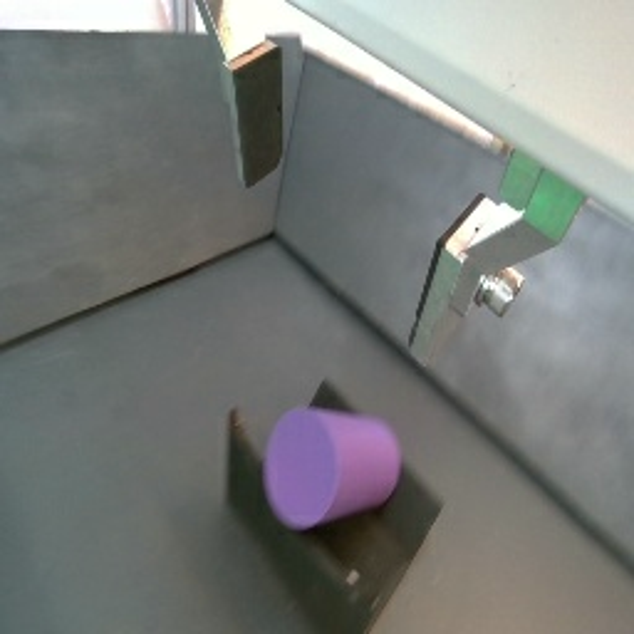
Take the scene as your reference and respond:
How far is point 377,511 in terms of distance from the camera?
0.975 feet

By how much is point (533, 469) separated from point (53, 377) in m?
0.433

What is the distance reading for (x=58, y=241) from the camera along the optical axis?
366 millimetres

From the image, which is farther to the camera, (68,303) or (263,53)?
(68,303)

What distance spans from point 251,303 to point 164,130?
178 millimetres

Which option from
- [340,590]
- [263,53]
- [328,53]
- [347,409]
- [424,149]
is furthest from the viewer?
[328,53]

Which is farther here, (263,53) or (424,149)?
(424,149)

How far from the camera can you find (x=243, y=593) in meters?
0.255

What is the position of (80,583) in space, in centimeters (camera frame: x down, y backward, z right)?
(12.4, -24.2, -14.4)

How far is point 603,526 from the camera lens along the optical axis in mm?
325

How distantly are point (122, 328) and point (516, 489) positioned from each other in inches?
15.24

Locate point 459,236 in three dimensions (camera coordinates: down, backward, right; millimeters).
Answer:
(-17, -106, 41)

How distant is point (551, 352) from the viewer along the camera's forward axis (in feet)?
1.205

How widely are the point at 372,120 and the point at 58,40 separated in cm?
35.3

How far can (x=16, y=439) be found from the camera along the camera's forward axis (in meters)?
0.292

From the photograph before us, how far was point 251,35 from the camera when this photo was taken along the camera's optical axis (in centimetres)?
13.9

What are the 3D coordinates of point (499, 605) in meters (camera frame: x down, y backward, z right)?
(0.155, -0.278, 0.137)

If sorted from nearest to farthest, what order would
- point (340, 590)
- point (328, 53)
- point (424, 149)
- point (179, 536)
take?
point (340, 590) < point (179, 536) < point (424, 149) < point (328, 53)

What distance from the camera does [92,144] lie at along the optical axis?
391mm

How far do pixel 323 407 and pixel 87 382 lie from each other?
20.5cm

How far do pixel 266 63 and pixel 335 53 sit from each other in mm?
520

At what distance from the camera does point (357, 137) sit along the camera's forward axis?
50.6 cm
